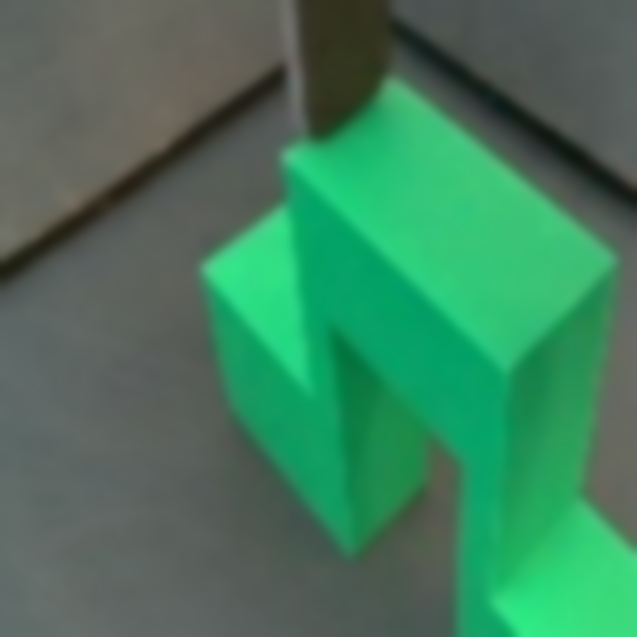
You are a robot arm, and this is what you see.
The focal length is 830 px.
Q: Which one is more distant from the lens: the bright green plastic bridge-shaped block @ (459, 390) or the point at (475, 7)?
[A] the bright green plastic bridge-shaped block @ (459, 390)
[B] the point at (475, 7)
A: B
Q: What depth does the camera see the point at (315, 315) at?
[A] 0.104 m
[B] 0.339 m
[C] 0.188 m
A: C
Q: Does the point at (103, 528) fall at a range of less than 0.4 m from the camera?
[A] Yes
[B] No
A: A
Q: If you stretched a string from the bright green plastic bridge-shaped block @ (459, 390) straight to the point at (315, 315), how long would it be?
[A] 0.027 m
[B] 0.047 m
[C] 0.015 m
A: B
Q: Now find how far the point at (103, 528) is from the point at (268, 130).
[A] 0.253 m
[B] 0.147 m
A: B
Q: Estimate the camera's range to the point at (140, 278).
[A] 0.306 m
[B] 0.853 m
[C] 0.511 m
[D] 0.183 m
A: A
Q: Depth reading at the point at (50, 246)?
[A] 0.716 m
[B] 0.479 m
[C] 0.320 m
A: C
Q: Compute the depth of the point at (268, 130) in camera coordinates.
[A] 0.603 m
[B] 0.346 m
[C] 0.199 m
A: B
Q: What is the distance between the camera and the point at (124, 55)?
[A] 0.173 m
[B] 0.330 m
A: B
